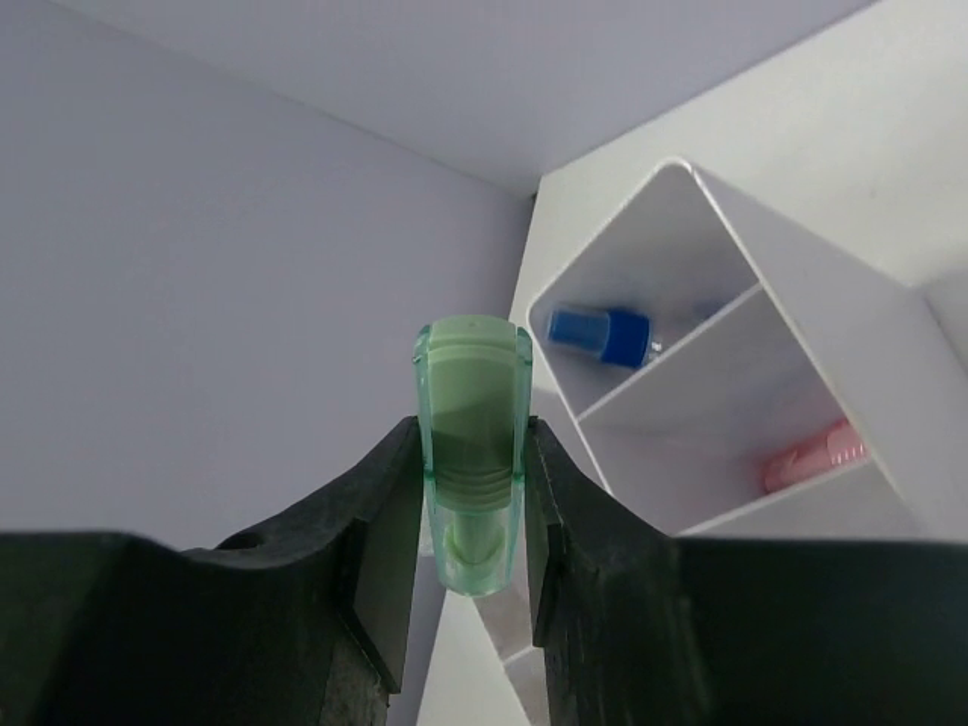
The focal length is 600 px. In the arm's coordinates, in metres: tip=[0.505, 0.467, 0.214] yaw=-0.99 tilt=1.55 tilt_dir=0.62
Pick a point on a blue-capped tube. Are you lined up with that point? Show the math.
Blue-capped tube: pixel (602, 333)
Spot straight below the gripper: (740, 506)
Gap right in the picture ≈ -0.024 m
Gap up in the picture ≈ 0.077 m
Picture right, in the arm's axes = (cos(yaw), sin(yaw)) = (cos(-0.99), sin(-0.99)) = (0.549, -0.836)
Picture up, in the arm's axes = (-sin(yaw), cos(yaw)) = (0.836, 0.549)
Move = gap right × picture right + gap up × picture up = -0.024 × (0.549, -0.836) + 0.077 × (0.836, 0.549) = (0.051, 0.062) m
Goal = tip + move = (0.505, 0.467) + (0.051, 0.062) = (0.556, 0.529) m
Distance to move = √(0.051² + 0.062²) = 0.080 m
Lined up (within 0.02 m)? 0.080 ≥ 0.02, so no
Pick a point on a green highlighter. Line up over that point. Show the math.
Green highlighter: pixel (474, 439)
Spot straight below the gripper: (740, 506)
Gap right in the picture ≈ 0.010 m, ignoring height (the point only appears left of the landing spot because of the viewpoint)
Gap up in the picture ≈ -0.008 m, ignoring height (the point only appears above the landing spot because of the viewpoint)
Picture right, in the arm's axes = (cos(yaw), sin(yaw)) = (cos(-0.99), sin(-0.99)) = (0.549, -0.836)
Picture up, in the arm's axes = (-sin(yaw), cos(yaw)) = (0.836, 0.549)
Move = gap right × picture right + gap up × picture up = 0.010 × (0.549, -0.836) + (-0.008) × (0.836, 0.549) = (-0.001, -0.013) m
Goal = tip + move = (0.505, 0.467) + (-0.001, -0.013) = (0.504, 0.454) m
Distance to move = √((-0.001)² + (-0.013)²) = 0.013 m
Lined up before moving (within 0.02 m)? 0.013 < 0.02, so yes
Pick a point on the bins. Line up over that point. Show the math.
Bins: pixel (787, 288)
Spot straight below the gripper: (740, 506)
Gap right in the picture ≈ 0.048 m
Gap up in the picture ≈ 0.045 m
Picture right, in the arm's axes = (cos(yaw), sin(yaw)) = (cos(-0.99), sin(-0.99)) = (0.549, -0.836)
Picture up, in the arm's axes = (-sin(yaw), cos(yaw)) = (0.836, 0.549)
Move = gap right × picture right + gap up × picture up = 0.048 × (0.549, -0.836) + 0.045 × (0.836, 0.549) = (0.064, -0.015) m
Goal = tip + move = (0.505, 0.467) + (0.064, -0.015) = (0.569, 0.452) m
Distance to move = √(0.064² + (-0.015)²) = 0.066 m
Lined up before moving (within 0.02 m)? 0.066 ≥ 0.02, so no
